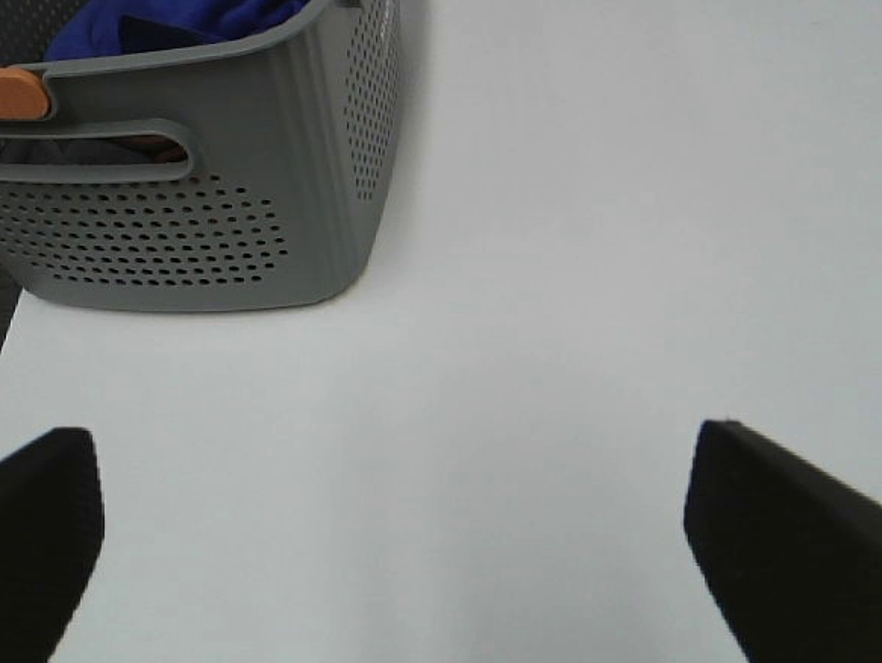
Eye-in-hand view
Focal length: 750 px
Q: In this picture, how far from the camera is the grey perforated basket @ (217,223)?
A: about 0.396 m
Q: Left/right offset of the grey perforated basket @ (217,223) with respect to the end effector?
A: left: 0.090 m
